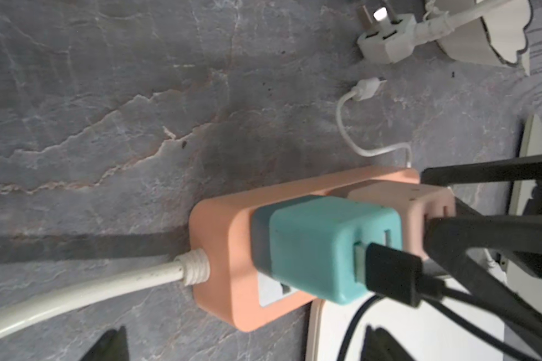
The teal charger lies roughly five centimetres from the fingertips.
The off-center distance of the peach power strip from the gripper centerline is one centimetre to the left.
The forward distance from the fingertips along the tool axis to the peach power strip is six centimetres.
